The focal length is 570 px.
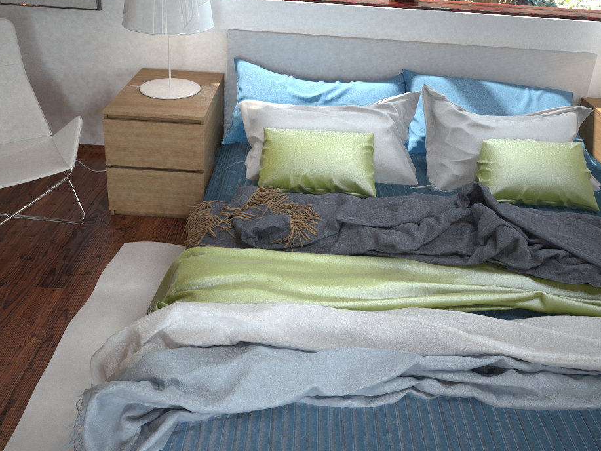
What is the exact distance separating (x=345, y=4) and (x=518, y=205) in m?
1.26

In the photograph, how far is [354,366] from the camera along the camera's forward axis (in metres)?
1.50

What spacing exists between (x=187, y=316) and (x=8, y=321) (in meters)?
0.87

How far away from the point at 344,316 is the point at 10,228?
1.65 m

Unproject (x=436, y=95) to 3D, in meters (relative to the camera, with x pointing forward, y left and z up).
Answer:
(2.49, -0.61, 0.57)

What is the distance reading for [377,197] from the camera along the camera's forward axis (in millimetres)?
2313

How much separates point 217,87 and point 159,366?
63.6 inches

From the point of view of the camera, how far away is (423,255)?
1856mm

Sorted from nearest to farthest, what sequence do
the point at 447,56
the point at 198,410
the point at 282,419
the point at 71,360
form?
the point at 198,410 < the point at 282,419 < the point at 71,360 < the point at 447,56

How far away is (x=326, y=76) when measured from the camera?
9.38 ft

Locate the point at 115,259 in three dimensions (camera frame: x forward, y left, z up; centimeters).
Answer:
(234, 73, -13)

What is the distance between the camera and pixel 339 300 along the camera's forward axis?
5.40 feet

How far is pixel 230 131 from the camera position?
2.66 metres

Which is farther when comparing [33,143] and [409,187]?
[33,143]

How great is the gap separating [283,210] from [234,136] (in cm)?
75

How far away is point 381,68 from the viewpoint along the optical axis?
2831 millimetres

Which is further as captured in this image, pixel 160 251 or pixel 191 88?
pixel 191 88

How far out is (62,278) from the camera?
88.8 inches

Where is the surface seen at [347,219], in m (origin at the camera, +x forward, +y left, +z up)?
(1.90, -0.15, 0.02)

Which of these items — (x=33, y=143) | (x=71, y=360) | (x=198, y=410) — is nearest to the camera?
(x=198, y=410)

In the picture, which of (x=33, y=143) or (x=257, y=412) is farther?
(x=33, y=143)

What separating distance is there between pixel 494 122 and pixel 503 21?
665mm

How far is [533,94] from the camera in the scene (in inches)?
108
